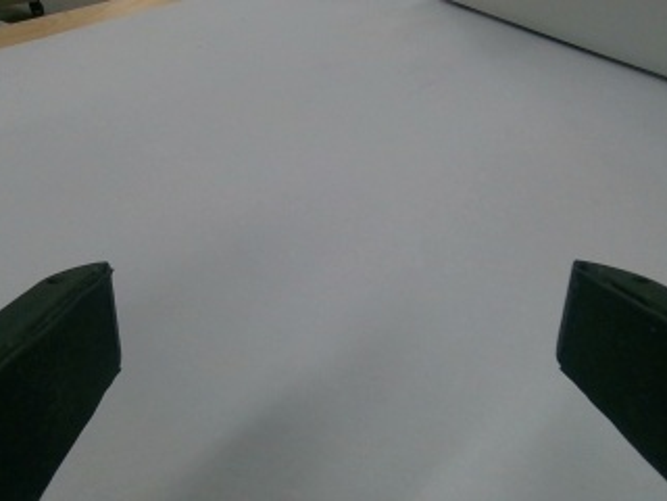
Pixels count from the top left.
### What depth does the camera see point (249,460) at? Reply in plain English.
Measured from the camera, point (249,460) is 13.5 centimeters away.

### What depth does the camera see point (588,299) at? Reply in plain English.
Measured from the camera, point (588,299) is 8.7 centimeters away.

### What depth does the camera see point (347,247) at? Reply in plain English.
Measured from the camera, point (347,247) is 19.9 centimeters away.

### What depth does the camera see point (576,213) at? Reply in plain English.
Measured from the camera, point (576,213) is 22.7 centimeters away.

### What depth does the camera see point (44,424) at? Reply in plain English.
Measured from the camera, point (44,424) is 6.3 centimeters away.

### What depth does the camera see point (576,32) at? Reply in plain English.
Measured from the camera, point (576,32) is 34.5 centimeters away.

